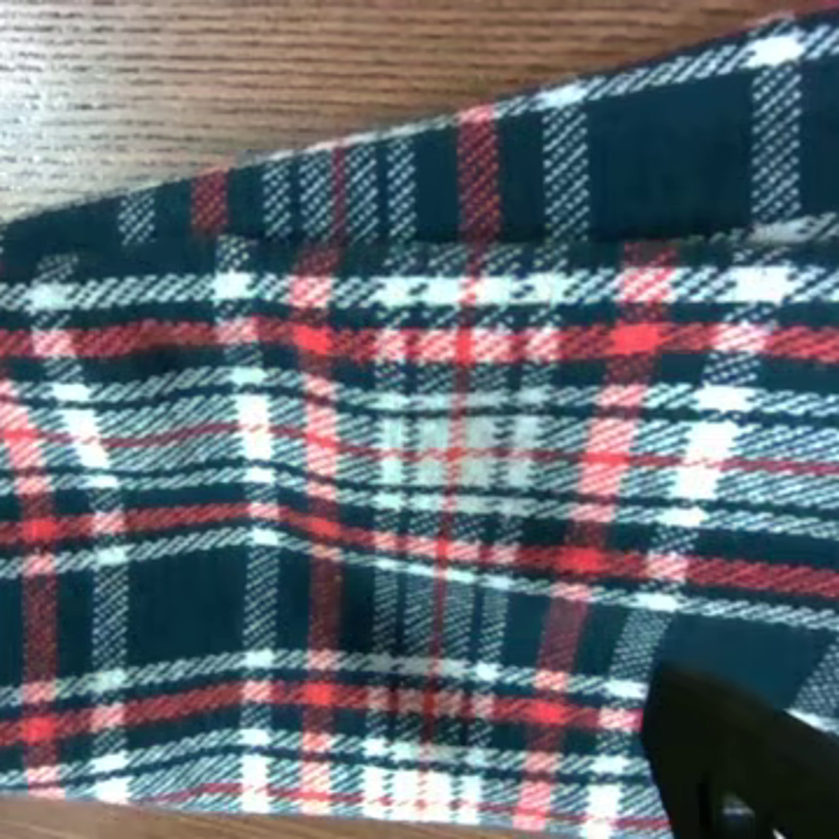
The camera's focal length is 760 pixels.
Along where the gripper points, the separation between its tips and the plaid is 46 mm.
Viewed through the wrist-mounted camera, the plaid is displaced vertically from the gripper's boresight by 16 mm up.
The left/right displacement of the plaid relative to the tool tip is 15 mm right.
